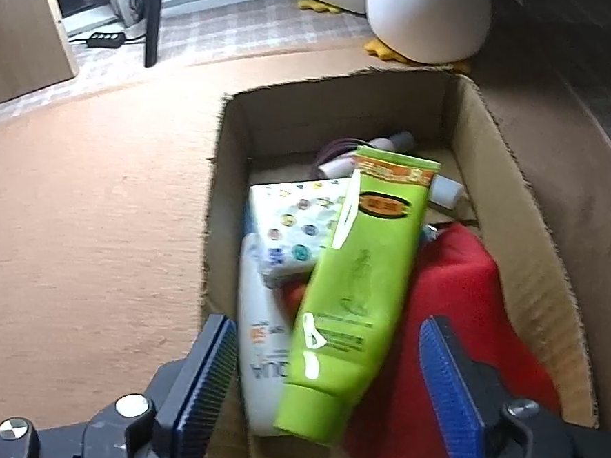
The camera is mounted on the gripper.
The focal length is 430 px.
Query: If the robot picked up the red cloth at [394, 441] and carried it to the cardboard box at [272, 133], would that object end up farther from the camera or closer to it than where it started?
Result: farther
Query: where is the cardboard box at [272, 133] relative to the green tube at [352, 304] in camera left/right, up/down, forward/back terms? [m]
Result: 0.051 left, 0.099 up, 0.124 forward
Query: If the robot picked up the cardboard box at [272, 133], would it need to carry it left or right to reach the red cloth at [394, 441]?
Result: right
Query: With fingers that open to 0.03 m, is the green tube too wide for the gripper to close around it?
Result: yes
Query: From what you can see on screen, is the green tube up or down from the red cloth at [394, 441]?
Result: up
